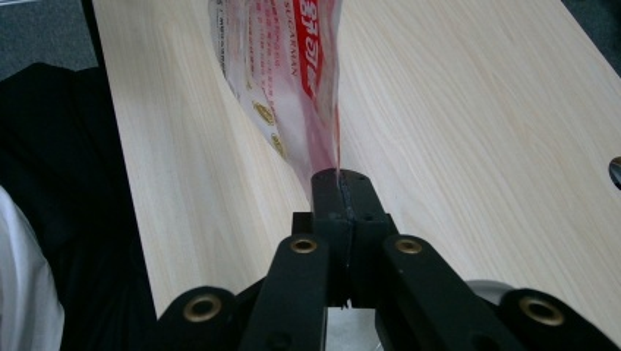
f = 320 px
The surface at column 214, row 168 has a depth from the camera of 0.314 m.
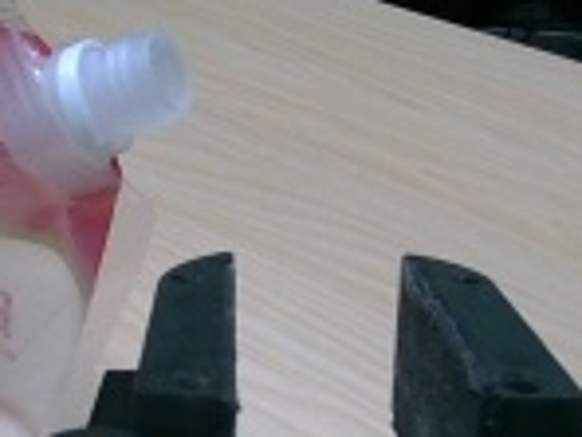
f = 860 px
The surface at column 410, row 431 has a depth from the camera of 0.096 m.
